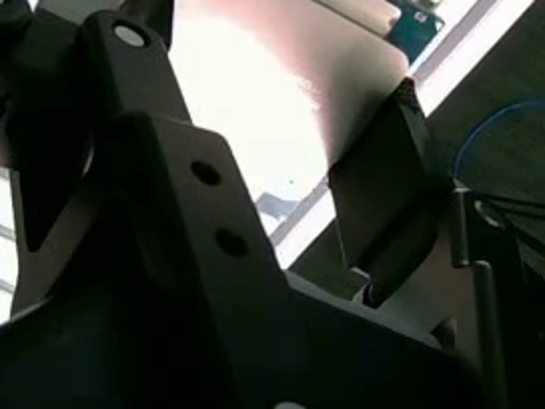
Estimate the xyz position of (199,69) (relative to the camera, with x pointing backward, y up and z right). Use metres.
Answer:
(-0.139, 0.024, -0.013)

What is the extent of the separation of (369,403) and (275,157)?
0.077 m

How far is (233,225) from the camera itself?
8.3 cm

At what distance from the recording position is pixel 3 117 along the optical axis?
0.342 ft

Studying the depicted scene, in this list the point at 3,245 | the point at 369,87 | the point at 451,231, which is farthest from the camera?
the point at 3,245

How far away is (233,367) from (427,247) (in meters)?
0.066

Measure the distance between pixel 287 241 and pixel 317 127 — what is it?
0.998 feet

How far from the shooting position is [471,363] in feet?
0.301

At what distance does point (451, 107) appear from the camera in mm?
1330

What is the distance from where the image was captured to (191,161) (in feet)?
0.290

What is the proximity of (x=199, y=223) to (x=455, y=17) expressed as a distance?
0.320 metres

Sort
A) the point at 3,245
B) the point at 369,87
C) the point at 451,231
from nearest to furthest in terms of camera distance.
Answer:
the point at 451,231 → the point at 369,87 → the point at 3,245

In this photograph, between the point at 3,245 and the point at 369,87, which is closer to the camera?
the point at 369,87

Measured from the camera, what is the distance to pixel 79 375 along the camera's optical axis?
7.0 cm

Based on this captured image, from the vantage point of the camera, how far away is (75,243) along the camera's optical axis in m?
0.095

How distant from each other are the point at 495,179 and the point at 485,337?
1.384 m

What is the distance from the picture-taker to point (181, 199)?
0.268ft

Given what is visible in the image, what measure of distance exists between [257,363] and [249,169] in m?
0.086

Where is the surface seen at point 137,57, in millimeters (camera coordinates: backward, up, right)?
(-105, 20, -18)

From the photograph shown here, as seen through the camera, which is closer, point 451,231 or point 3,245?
point 451,231

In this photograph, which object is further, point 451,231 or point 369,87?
point 369,87

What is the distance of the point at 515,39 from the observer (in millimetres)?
1252

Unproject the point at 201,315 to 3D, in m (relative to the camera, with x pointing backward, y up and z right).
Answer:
(-0.072, -0.010, -0.006)
